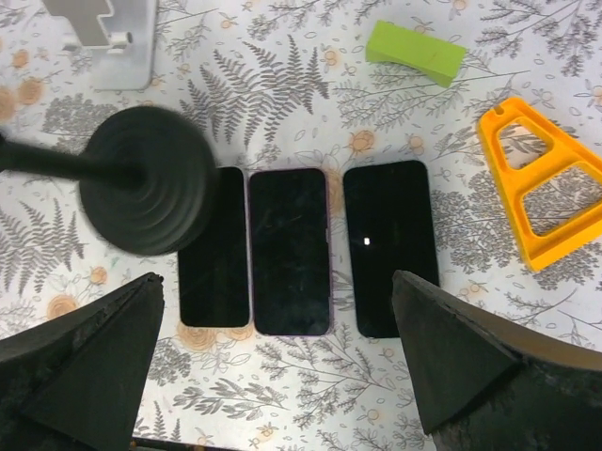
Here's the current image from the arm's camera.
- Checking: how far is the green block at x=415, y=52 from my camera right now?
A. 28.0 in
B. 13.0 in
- B
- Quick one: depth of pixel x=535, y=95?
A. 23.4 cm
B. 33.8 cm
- B
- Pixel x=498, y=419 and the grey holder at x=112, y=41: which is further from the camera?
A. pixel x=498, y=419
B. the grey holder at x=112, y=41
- B
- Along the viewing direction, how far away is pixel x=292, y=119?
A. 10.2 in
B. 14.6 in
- B
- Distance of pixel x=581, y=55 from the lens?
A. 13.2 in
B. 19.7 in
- A
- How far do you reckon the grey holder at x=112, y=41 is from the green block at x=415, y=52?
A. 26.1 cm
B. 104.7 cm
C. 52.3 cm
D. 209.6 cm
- A
